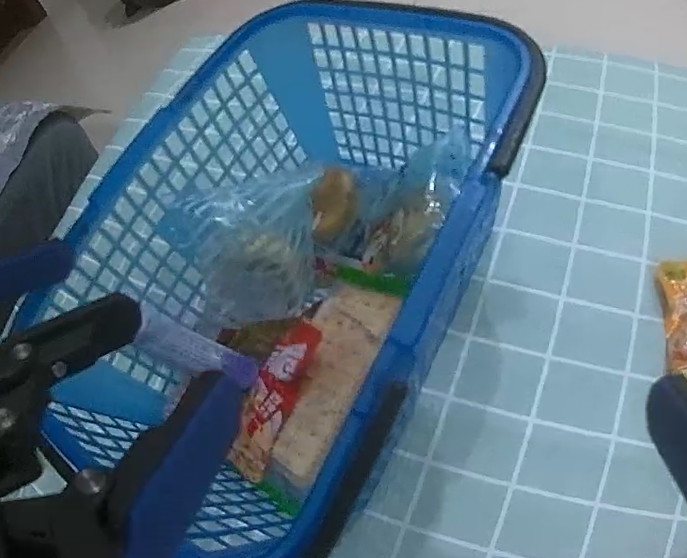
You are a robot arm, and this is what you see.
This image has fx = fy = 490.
- Camera-to-point at (51, 68) range?
- 1637 mm
- Does the gap between the lens and the point at (110, 340) exceed 90 mm? (Y/N)
- Y
- Find the depth of the point at (84, 131).
- 635 mm
- I'd like the distance from the camera to the point at (422, 402).
- 256 mm
- How distant is the point at (232, 131) from the point at (422, 402)?
- 189 mm
- What is the Euclidean distance between the point at (498, 219) and the point at (110, 340)?
- 236 mm
- What depth would a depth sensor at the camera report for the point at (232, 131)?
- 276 mm
- Along the viewing direction, how far away is the point at (493, 1)?
- 1078 mm
